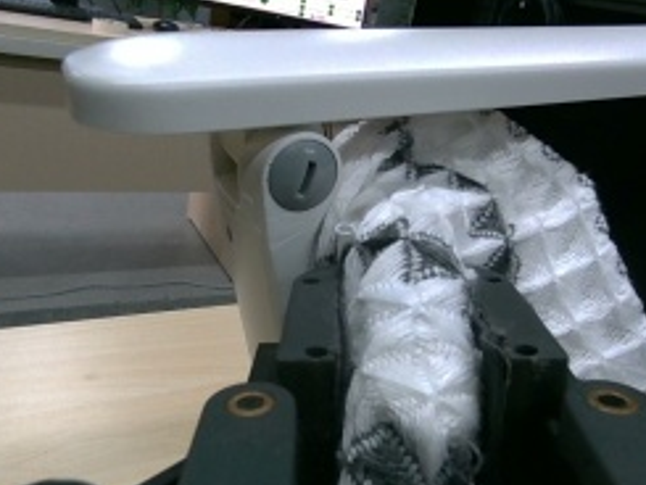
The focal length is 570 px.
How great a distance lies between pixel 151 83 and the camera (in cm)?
8.7

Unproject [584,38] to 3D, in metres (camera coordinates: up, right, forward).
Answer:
(0.048, 0.062, 0.134)

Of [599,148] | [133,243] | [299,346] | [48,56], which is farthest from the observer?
[133,243]

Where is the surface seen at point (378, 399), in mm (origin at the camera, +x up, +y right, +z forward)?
(-21, 8, 76)

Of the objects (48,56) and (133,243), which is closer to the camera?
(48,56)

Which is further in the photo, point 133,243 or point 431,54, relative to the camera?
point 133,243

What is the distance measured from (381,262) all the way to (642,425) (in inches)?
1.73

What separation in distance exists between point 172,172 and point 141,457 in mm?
1367

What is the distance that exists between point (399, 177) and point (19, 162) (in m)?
1.610

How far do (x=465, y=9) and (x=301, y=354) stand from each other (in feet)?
5.146

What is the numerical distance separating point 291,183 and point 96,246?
2087 millimetres

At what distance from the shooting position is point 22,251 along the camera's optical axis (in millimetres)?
1906

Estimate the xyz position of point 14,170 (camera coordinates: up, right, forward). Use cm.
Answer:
(18.4, -78.8, 150.5)

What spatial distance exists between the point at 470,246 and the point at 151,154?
163.1 cm

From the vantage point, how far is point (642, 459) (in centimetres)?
5.7

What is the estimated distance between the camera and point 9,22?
54.54 inches

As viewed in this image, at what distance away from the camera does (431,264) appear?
90 millimetres

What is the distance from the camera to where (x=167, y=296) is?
180.6 cm

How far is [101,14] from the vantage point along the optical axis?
66.03 inches

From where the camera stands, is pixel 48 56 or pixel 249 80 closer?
pixel 249 80

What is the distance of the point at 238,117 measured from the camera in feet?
0.306

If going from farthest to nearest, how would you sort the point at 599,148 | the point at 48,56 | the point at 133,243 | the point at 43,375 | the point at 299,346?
the point at 133,243
the point at 48,56
the point at 599,148
the point at 43,375
the point at 299,346

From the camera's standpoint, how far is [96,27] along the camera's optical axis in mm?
1525
